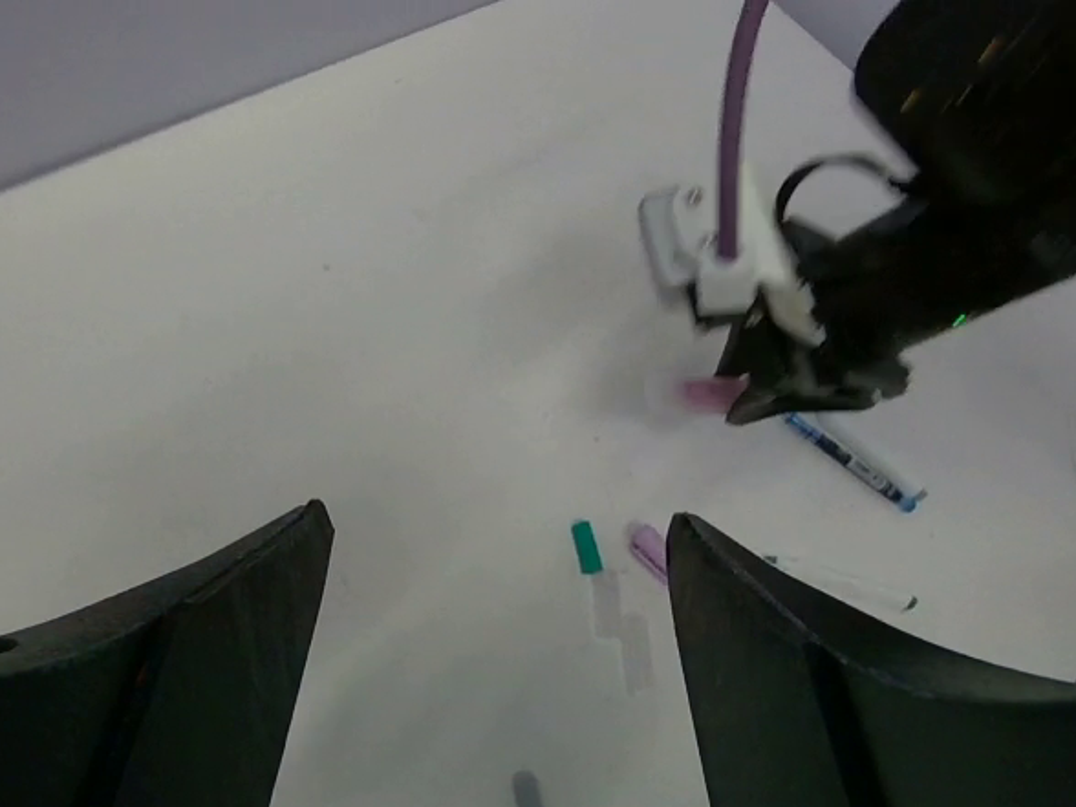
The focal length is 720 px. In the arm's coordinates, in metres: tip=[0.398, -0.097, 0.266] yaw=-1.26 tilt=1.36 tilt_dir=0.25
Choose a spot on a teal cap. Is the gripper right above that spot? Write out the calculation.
Teal cap: at (582, 531)
Going straight down, the gripper lands at: (381, 692)
Error right in the image ≈ 0.110 m
Error up in the image ≈ 0.097 m
Image right, in the arm's axes = (cos(yaw), sin(yaw)) = (cos(-1.26), sin(-1.26)) = (0.306, -0.952)
Image up, in the arm's axes = (-sin(yaw), cos(yaw)) = (0.952, 0.306)
Move = error right × image right + error up × image up = 0.110 × (0.306, -0.952) + 0.097 × (0.952, 0.306) = (0.126, -0.075) m
Target = tip + move = (0.398, -0.097) + (0.126, -0.075) = (0.524, -0.172) m
Distance to move = √(0.126² + (-0.075)²) = 0.147 m
Lined up (within 0.02 m)? 0.147 ≥ 0.02, so no
